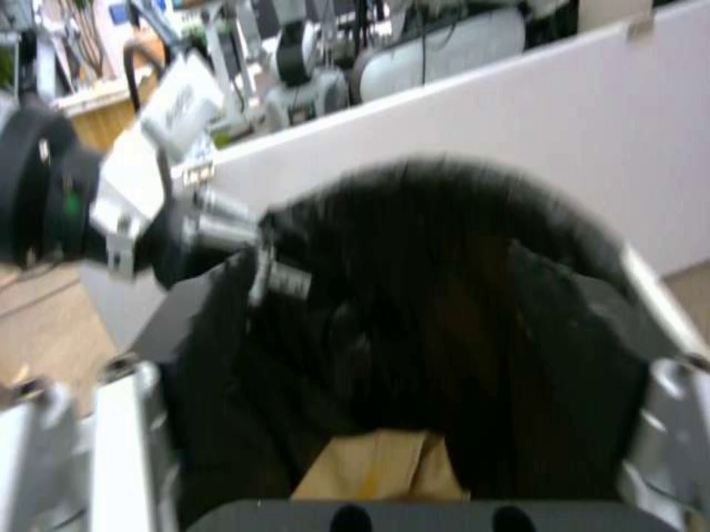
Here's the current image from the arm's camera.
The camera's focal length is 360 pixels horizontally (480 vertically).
camera to the spot at pixel (521, 129) distance pls
Use a full sentence.

From where the picture was taken, the spot at pixel (521, 129) is about 22.7 inches away.

camera to the spot at pixel (461, 137) distance pls
Use a full sentence.

From where the picture was taken, the spot at pixel (461, 137) is about 22.1 inches away.

camera to the spot at pixel (620, 210) distance pls
Use a full sentence.

From where the picture was taken, the spot at pixel (620, 210) is about 26.4 inches away.

camera to the spot at pixel (32, 26) distance pls
Use a full sentence.

From where the picture was taken, the spot at pixel (32, 26) is about 88.8 inches away.

